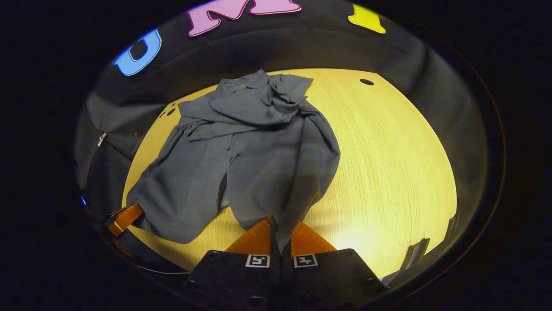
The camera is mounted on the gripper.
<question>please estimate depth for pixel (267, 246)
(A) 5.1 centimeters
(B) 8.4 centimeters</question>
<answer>B</answer>
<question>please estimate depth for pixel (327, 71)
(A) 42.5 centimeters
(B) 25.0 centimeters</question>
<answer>A</answer>
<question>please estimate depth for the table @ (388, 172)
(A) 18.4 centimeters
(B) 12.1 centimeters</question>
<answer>A</answer>
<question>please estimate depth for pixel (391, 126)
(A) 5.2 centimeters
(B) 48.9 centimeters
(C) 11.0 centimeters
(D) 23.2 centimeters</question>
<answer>D</answer>
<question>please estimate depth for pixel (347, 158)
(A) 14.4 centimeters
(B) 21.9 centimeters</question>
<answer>B</answer>
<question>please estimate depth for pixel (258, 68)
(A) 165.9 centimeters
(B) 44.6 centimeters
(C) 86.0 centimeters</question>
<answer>B</answer>
